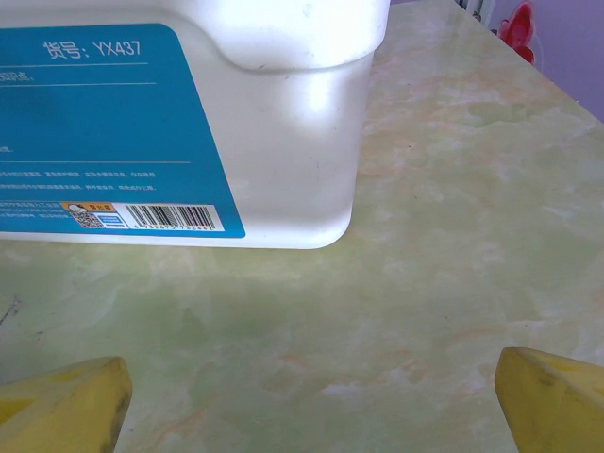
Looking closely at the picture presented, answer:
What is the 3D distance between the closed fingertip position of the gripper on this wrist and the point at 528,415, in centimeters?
5.0

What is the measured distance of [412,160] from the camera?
23.1 centimetres

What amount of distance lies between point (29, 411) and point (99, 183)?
0.11 meters

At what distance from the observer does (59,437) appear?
70mm

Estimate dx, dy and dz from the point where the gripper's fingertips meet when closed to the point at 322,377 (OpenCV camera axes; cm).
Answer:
(0.5, 2.5, 5.7)

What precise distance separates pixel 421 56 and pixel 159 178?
0.27m

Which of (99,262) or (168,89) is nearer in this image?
(168,89)

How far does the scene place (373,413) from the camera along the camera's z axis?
14.0cm

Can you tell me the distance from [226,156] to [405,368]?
4.35 inches

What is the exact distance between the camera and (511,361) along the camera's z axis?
8.7 cm

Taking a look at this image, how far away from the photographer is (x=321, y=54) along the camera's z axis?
0.10 m

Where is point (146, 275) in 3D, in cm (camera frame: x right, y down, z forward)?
(-8.1, 2.5, 18.9)

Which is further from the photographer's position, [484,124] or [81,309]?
[484,124]

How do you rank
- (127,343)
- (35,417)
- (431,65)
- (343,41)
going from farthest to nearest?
(431,65), (127,343), (343,41), (35,417)

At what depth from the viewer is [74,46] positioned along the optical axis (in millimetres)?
104

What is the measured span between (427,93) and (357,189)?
4.62 inches

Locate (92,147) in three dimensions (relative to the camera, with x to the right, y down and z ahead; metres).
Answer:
(-0.080, -0.030, 0.136)

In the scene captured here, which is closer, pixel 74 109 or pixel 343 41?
pixel 343 41

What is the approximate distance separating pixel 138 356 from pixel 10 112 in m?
0.11

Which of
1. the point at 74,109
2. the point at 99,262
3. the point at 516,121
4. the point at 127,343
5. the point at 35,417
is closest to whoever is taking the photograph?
the point at 35,417

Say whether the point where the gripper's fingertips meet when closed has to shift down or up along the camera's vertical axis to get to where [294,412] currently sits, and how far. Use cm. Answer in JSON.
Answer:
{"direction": "down", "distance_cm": 3.6}

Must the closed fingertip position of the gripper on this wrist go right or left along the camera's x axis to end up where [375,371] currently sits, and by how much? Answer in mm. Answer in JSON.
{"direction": "right", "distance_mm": 27}

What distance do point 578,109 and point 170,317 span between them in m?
0.29

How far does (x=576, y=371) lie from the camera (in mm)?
76

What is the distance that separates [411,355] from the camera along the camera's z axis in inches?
6.04

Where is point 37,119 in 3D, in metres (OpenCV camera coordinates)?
(-0.093, -0.038, 0.127)

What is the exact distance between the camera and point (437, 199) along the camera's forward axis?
209 mm
